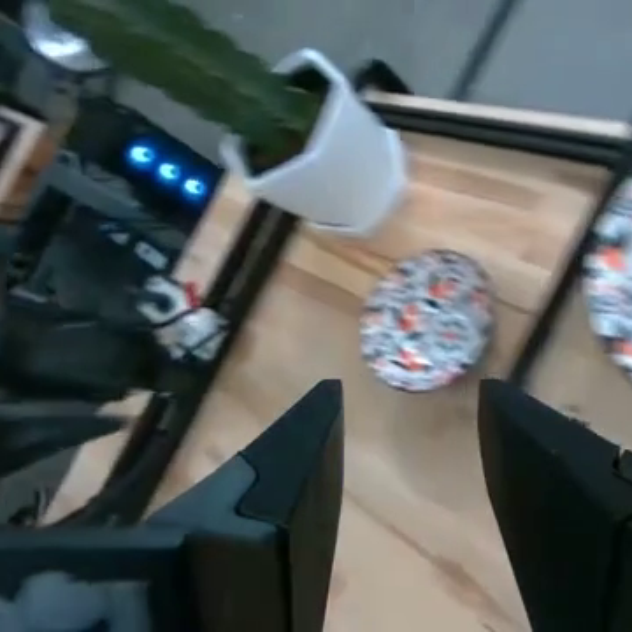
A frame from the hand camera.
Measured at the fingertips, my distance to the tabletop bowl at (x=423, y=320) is 407 millimetres.
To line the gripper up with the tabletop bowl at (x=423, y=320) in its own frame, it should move 36 millimetres to the right and 130 millimetres down.
